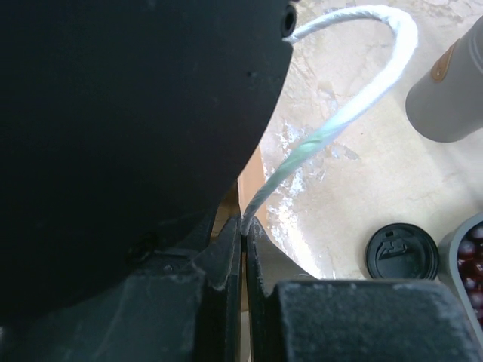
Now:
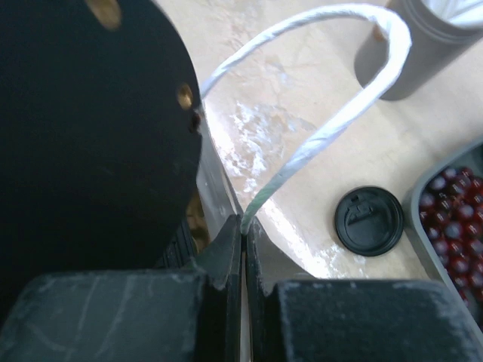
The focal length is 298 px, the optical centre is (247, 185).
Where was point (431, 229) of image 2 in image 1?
[468, 279]
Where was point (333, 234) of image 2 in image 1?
[362, 266]
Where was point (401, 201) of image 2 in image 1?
[438, 244]
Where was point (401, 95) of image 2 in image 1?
[451, 137]
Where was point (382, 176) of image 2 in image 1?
[420, 215]
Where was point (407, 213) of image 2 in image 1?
[443, 257]
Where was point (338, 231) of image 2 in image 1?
[368, 264]
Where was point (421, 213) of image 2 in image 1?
[459, 260]
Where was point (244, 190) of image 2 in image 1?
[280, 207]
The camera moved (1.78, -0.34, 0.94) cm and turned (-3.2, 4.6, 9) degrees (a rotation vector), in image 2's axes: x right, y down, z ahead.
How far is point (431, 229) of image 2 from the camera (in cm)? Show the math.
Same point in image 1: (468, 279)
Lens distortion: small
Corrected for the turn = (468, 279) rotated by (3.2, -4.6, -9) degrees = (440, 225)
Disparity in x = 440 - 431 = 9 px, too small to triangulate
Depth by eye ~ 35.7 cm
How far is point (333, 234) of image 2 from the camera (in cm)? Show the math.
Same point in image 1: (362, 266)
Lens distortion: small
Corrected for the turn = (362, 266) rotated by (3.2, -4.6, -9) degrees = (344, 230)
Disparity in x = 344 - 333 = 11 px
Pixels from centre = 344 - 247 = 97 px
Depth = (focal length * move right - pixels from centre * move ahead) / disparity = (298 * 1.78 - 97 * 0.94) / 11 = (530.44 - 91.18) / 11 = 439.26 / 11 = 39.9 cm
